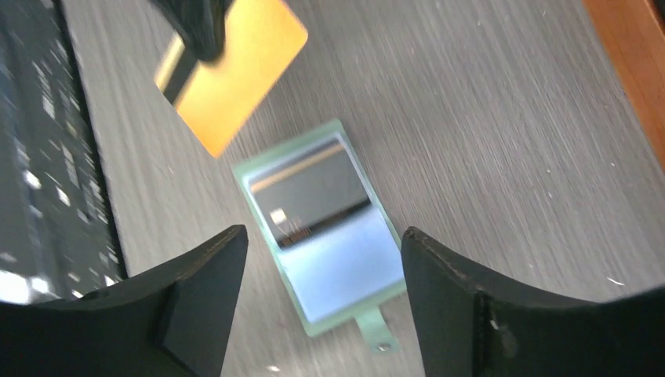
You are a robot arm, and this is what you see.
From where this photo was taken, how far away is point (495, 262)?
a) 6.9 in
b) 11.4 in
b)
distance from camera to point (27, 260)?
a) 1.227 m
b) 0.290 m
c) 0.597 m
b)
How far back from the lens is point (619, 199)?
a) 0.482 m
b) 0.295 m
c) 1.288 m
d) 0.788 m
b)
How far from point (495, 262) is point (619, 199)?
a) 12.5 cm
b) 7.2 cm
a)
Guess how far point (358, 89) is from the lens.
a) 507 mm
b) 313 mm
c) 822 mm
b)
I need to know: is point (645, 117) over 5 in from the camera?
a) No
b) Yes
b)
